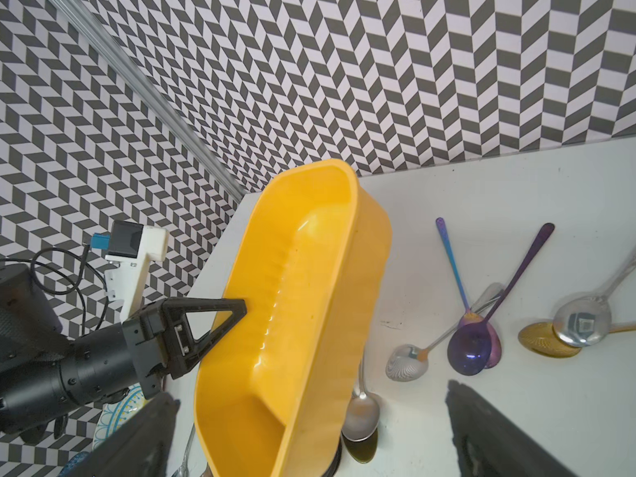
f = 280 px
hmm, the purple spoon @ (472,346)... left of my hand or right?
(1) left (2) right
(2)
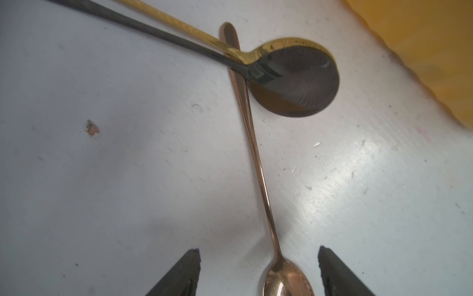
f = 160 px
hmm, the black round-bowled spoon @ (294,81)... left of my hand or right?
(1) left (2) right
(2)
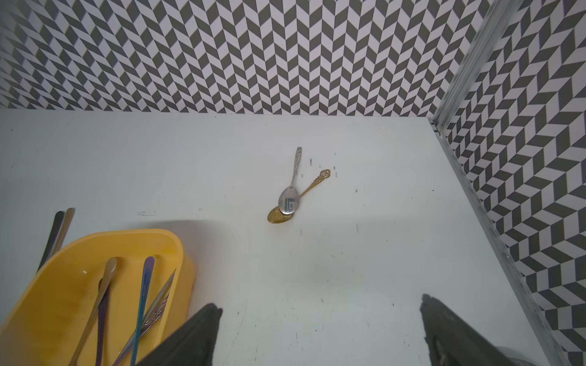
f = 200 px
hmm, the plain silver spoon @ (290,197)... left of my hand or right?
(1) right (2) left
(2)
